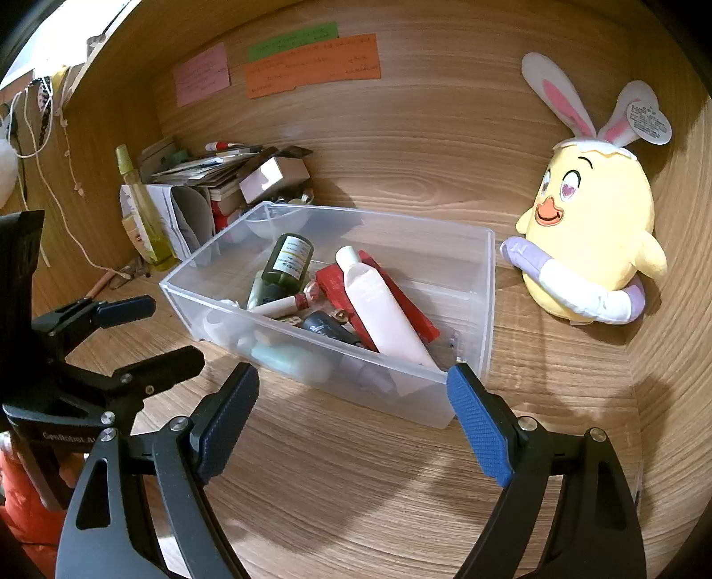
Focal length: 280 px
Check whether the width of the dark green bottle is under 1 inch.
No.
